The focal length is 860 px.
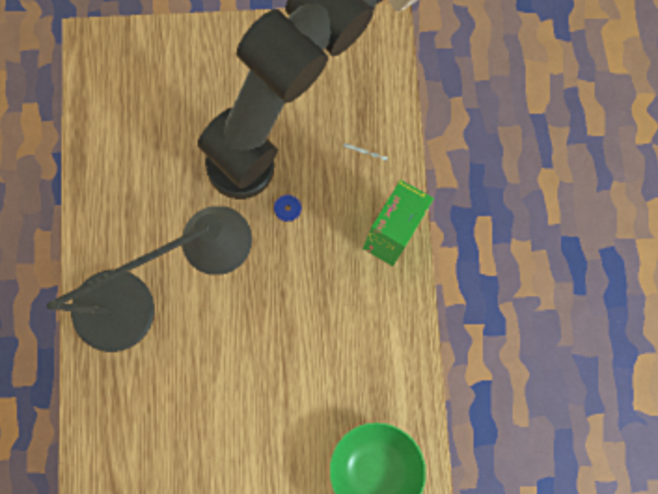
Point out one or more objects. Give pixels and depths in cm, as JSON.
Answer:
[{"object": "bowl", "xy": [377, 472], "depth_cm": 143.7}, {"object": "box", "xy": [397, 222], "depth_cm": 137.8}]

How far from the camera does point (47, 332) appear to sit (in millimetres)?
2060

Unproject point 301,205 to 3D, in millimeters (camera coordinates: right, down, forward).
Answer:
(-53, -73, 1532)

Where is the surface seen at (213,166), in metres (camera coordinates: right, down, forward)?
(-0.208, -0.142, 1.510)

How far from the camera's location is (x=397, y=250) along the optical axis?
141.3 cm

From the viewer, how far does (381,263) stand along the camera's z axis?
1.523 metres

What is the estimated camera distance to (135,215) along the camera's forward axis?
4.981 feet

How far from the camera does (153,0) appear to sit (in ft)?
7.468

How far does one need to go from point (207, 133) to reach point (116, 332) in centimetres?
37.7

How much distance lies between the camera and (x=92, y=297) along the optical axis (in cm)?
146.2

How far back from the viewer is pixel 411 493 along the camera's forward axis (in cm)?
140.7

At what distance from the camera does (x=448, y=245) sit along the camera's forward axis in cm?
216.8

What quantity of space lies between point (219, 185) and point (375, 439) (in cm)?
51.4
